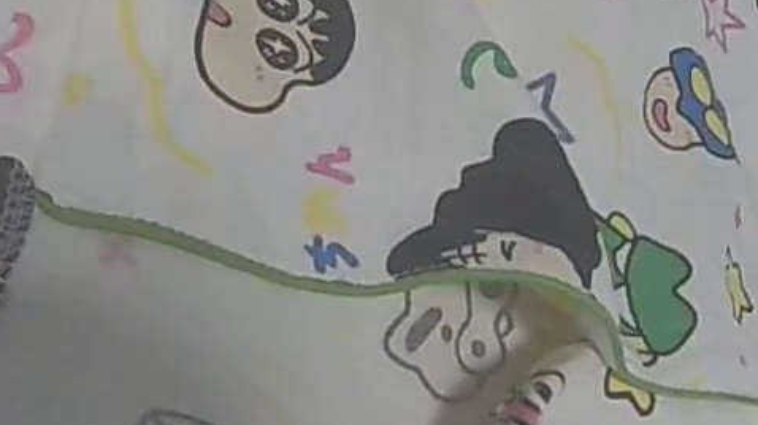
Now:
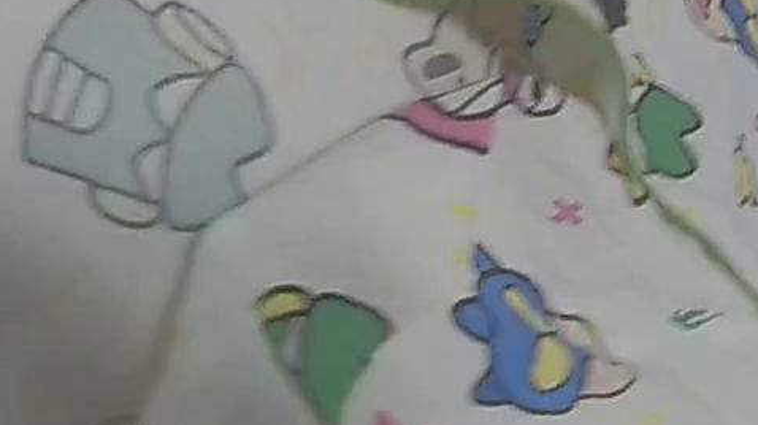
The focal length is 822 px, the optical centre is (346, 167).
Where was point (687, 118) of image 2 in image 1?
[675, 268]
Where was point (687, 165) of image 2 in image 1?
[685, 324]
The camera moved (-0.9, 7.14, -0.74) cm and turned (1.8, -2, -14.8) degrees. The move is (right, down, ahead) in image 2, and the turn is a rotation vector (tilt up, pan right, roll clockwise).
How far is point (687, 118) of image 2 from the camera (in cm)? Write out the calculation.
In image 1: (675, 268)
Lens distortion: too large to triangulate
Depth ≈ 22.6 cm
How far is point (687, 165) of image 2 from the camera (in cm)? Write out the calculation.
In image 1: (685, 324)
Lens distortion: too large to triangulate
Depth ≈ 21.9 cm
